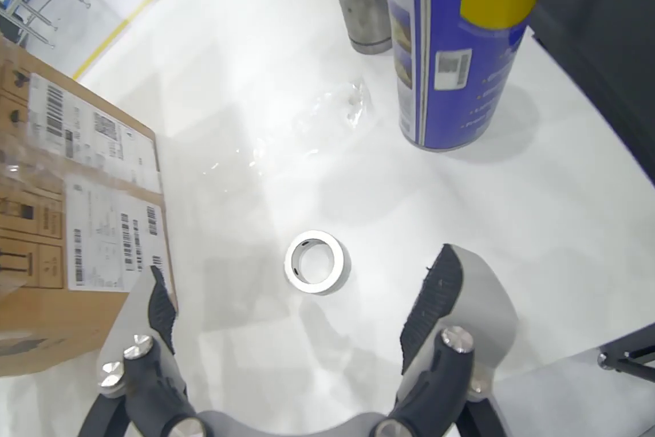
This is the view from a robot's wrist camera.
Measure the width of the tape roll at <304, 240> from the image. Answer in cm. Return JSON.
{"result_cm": 5.2}
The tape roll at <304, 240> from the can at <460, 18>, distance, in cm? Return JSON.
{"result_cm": 15.9}
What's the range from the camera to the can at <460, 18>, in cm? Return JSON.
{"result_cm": 9.7}
